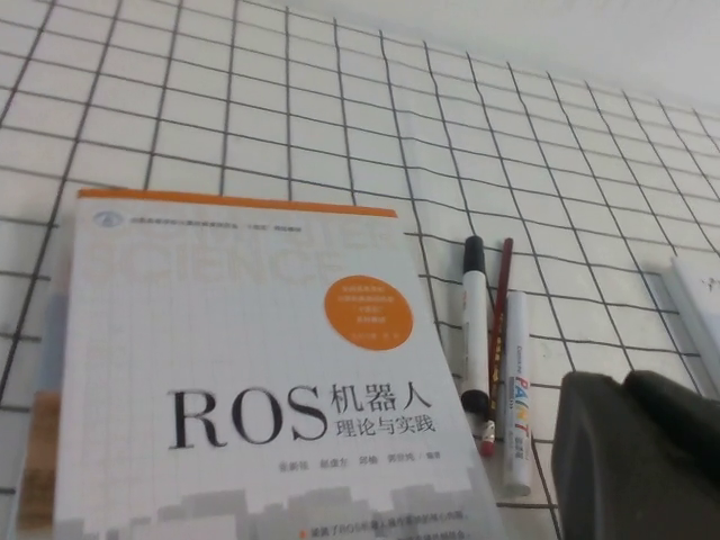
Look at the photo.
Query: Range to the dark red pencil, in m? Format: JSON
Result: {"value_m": 0.381}
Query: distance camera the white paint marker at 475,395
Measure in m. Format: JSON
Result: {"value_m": 0.393}
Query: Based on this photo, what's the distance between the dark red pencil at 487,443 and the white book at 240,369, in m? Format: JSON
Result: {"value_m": 0.150}
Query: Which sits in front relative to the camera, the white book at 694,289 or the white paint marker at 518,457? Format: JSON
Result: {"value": "white paint marker"}
